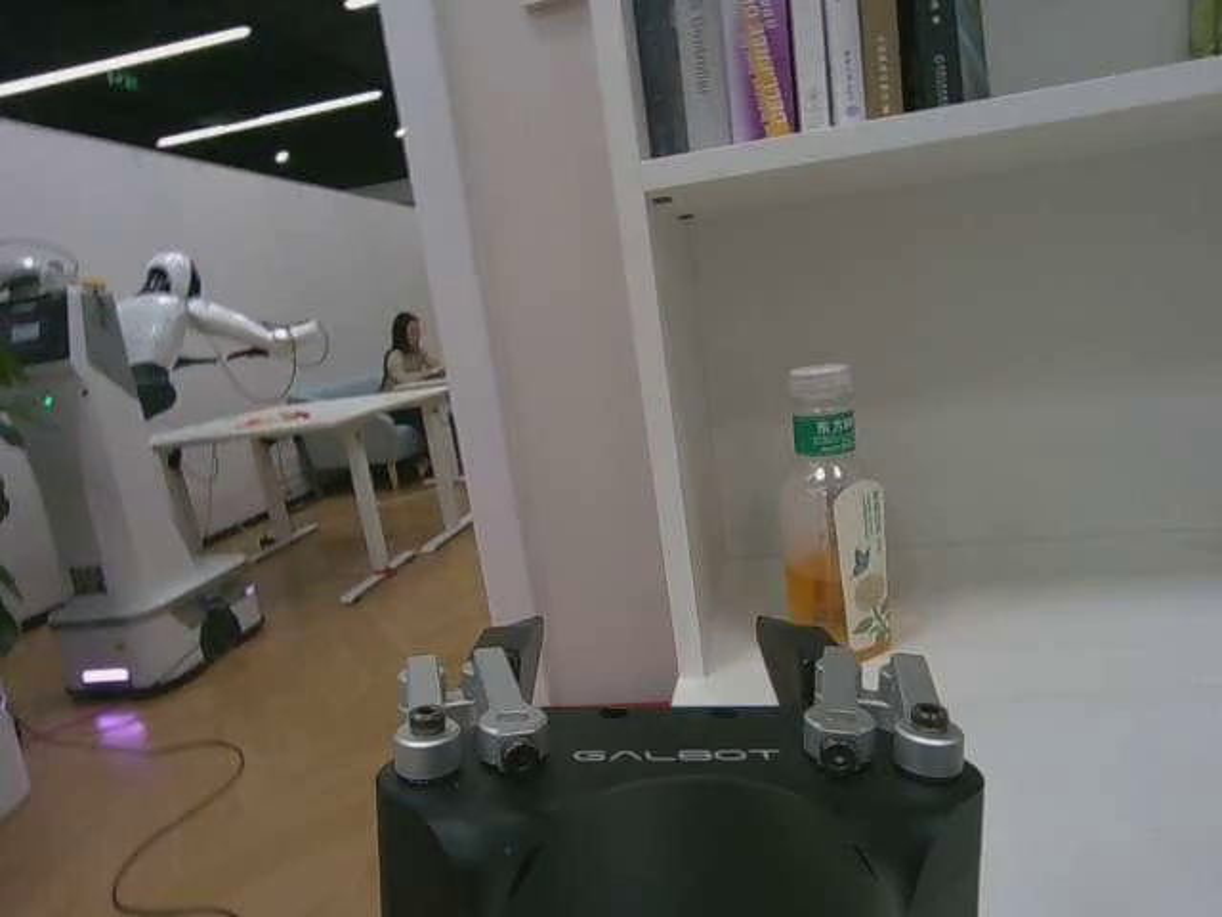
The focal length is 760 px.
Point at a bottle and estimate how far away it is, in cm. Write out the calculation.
Pixel: (833, 535)
Edges: (781, 515), (882, 509)
Span in the image = sqrt((882 - 781)^2 + (515 - 509)^2) = 101 px
True span ≈ 6.6 cm
Distance = focal length * true span / span in the image = 760 * 6.6 / 101 = 49.7 cm
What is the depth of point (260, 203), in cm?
475.9
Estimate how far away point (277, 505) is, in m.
3.98
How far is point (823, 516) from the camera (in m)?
0.49
